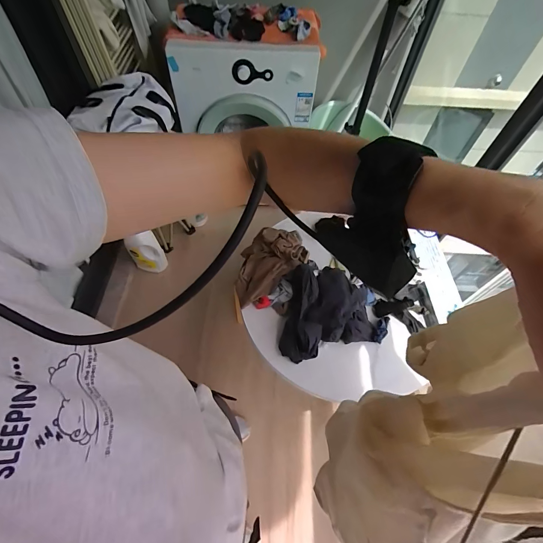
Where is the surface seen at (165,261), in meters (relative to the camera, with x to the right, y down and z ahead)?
(-0.546, -0.051, 1.605)

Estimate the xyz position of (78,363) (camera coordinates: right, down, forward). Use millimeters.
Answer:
(-116, 55, 187)

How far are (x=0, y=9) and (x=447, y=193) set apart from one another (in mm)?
1685

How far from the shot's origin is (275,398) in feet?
4.927

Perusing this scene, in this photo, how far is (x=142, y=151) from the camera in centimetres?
22.0

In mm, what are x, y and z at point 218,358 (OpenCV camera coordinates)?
(-285, 466, 1679)

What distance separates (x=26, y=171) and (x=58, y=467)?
152mm

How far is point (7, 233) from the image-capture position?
157 millimetres

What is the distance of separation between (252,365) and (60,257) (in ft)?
4.874

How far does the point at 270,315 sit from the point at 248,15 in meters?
1.281

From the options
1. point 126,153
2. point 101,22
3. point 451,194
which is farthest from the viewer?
point 101,22

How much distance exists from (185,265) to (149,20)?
1.213 metres

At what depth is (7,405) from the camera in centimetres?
14.1

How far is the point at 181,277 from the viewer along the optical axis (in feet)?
5.551

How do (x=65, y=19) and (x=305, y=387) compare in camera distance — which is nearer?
(x=305, y=387)

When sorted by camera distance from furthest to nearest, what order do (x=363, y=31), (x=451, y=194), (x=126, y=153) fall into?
(x=363, y=31), (x=126, y=153), (x=451, y=194)

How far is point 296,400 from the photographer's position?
56.44 inches

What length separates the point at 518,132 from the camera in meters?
0.938

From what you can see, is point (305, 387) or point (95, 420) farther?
point (305, 387)

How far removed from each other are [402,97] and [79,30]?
1.981m

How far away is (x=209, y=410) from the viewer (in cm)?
45.1

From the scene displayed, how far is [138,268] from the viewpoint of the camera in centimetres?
162.9
